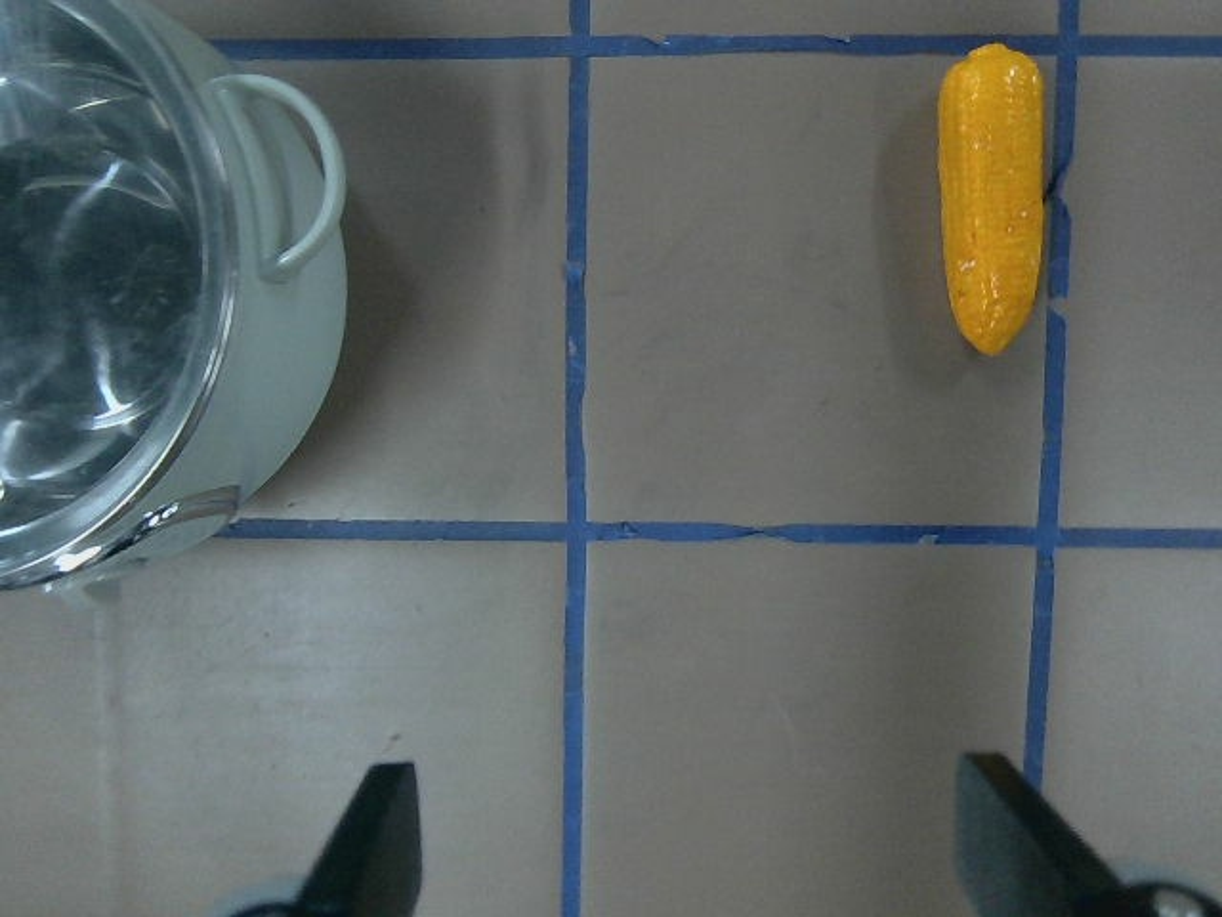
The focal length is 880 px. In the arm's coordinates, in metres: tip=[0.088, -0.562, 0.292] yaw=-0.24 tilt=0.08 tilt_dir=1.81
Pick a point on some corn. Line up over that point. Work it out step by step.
Corn: at (990, 104)
Where the gripper would land: (661, 558)
Offset right in the image ≈ 0.147 m
Offset up in the image ≈ 0.205 m
Image right, in the arm's axes = (cos(yaw), sin(yaw)) = (cos(-0.24), sin(-0.24)) = (0.971, -0.238)
Image up, in the arm's axes = (-sin(yaw), cos(yaw)) = (0.238, 0.971)
Move = offset right * image right + offset up * image up = 0.147 * (0.971, -0.238) + 0.205 * (0.238, 0.971) = (0.192, 0.164) m
Goal = tip + move = (0.088, -0.562) + (0.192, 0.164) = (0.280, -0.398) m
Length of the move = sqrt(0.192^2 + 0.164^2) = 0.253 m
Lined up to begin with (within 0.02 m)? 0.253 >= 0.02, so no
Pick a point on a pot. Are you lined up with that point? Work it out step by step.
Pot: at (176, 281)
Where the gripper would land: (661, 558)
Offset right in the image ≈ -0.219 m
Offset up in the image ≈ 0.136 m
Image right, in the arm's axes = (cos(yaw), sin(yaw)) = (cos(-0.24), sin(-0.24)) = (0.971, -0.238)
Image up, in the arm's axes = (-sin(yaw), cos(yaw)) = (0.238, 0.971)
Move = offset right * image right + offset up * image up = -0.219 * (0.971, -0.238) + 0.136 * (0.238, 0.971) = (-0.180, 0.184) m
Goal = tip + move = (0.088, -0.562) + (-0.180, 0.184) = (-0.092, -0.378) m
Length of the move = sqrt((-0.180)^2 + 0.184^2) = 0.257 m
Lined up (within 0.02 m)? 0.257 >= 0.02, so no
